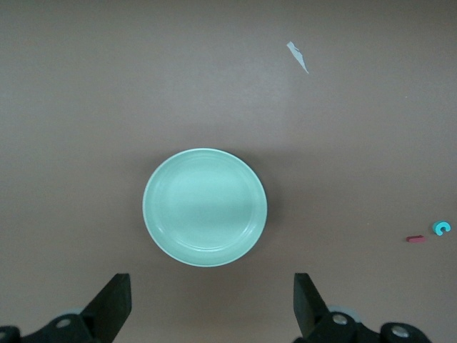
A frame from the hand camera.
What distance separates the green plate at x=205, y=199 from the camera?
46.1 centimeters

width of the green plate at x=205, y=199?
20.0 centimeters

